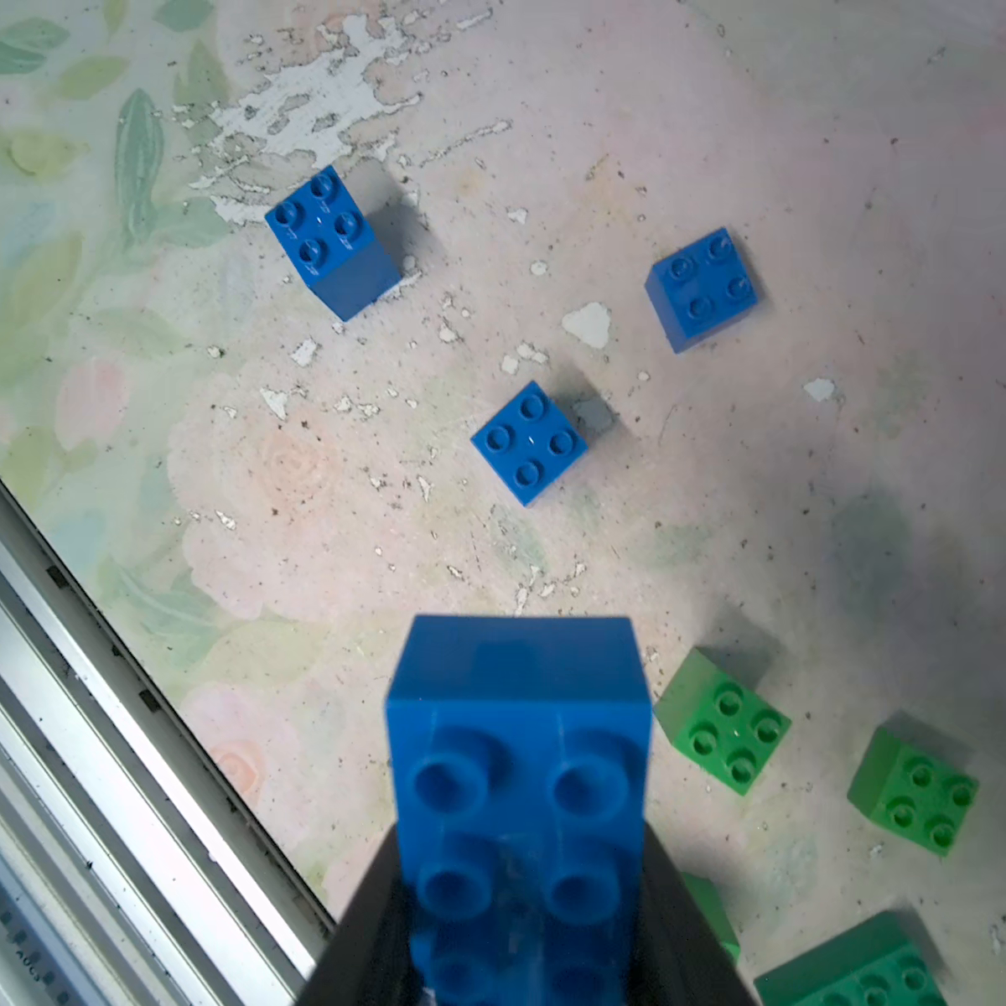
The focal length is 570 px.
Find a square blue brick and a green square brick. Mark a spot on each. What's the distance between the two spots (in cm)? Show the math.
Square blue brick: at (702, 291), depth ~ 22.3 cm
Green square brick: at (914, 794), depth ~ 22.0 cm
Gap across the image ~ 20.1 cm
Depth gap = 22.3 - 22.0 = 0.3 cm
Straight-line distance = sqrt(gap across the image**2 + depth gap**2) = sqrt(20.1**2 + 0.3**2) = 20.1 cm
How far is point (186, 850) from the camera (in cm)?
25.8
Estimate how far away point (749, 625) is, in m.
0.241
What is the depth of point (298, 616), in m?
0.254
